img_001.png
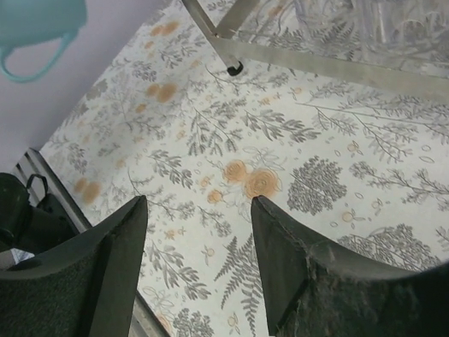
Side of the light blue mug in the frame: left.
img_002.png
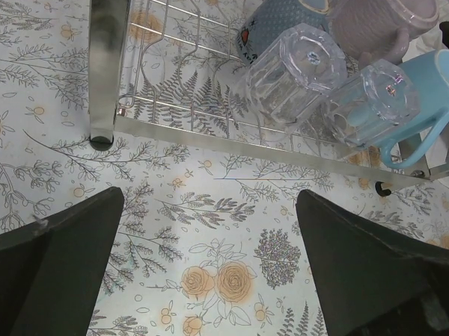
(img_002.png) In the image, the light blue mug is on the right.
